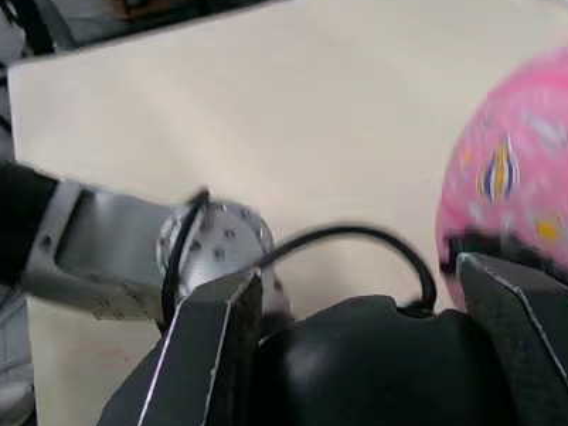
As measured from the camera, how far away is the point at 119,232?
0.275m

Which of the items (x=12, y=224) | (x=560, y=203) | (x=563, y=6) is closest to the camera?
(x=560, y=203)

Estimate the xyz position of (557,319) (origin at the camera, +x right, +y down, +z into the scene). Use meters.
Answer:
(0.036, 0.014, 0.071)

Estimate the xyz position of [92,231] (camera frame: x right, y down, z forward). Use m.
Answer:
(-0.093, 0.009, 0.272)

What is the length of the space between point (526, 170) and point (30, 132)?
536mm

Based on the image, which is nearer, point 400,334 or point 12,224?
point 400,334

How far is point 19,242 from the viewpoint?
26.0cm

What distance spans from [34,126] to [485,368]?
618 millimetres

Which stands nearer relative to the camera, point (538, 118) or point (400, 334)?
point (400, 334)

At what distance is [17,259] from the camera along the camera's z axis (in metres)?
0.261

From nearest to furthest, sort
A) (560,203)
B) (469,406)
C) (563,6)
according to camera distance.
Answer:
(469,406), (560,203), (563,6)

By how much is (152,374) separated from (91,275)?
21.4 cm

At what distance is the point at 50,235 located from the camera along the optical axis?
263 millimetres

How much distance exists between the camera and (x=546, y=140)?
21.0 centimetres

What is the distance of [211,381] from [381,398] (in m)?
0.025

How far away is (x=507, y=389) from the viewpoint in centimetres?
7.8

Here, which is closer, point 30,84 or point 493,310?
point 493,310

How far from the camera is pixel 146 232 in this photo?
278 mm

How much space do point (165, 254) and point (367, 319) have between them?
0.193m

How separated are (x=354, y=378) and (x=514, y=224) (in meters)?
0.162

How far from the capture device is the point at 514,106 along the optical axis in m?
0.228

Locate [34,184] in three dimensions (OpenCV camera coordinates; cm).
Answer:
(-11.9, -1.3, 26.9)

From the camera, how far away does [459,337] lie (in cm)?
8.5
